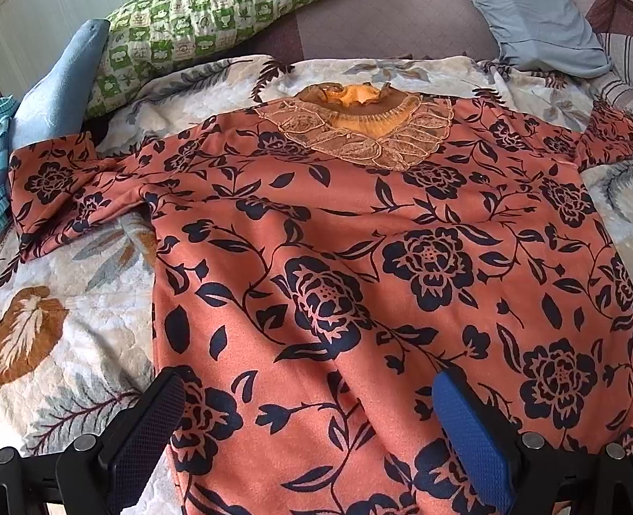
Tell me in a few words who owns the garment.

Can't tell from the photo.

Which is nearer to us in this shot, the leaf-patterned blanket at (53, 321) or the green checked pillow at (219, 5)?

The leaf-patterned blanket

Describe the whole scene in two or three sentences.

An orange garment with dark floral patterns and a lacy tan neckline is spread out on a pale, leaf-patterned cover. Several pillows or cushions, including a green and white one and light blue ones, lie behind it. Two black gripper fingers, with a blue pad visible on the right one, reach in from the bottom of the view.

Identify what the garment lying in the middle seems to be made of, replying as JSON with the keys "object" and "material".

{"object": "garment", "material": "fabric"}

